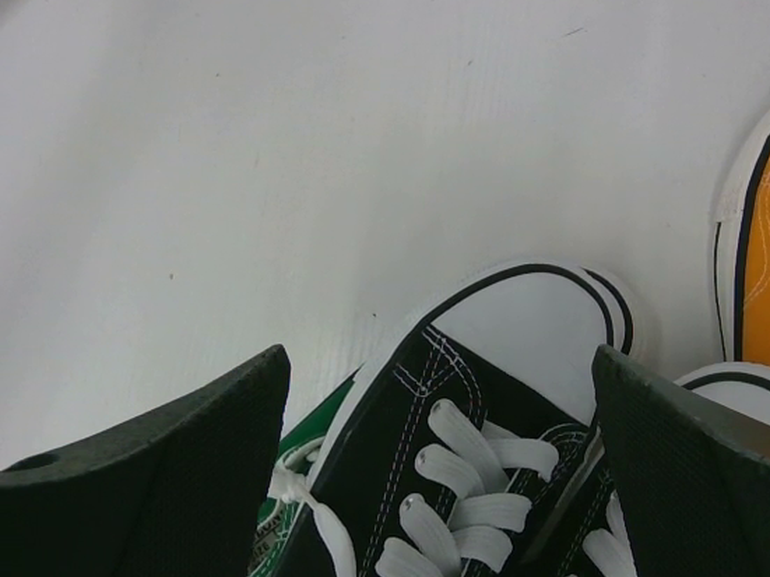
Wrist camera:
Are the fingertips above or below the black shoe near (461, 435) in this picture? above
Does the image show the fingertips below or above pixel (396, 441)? above
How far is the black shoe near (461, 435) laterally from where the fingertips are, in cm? 0.8 cm to the right
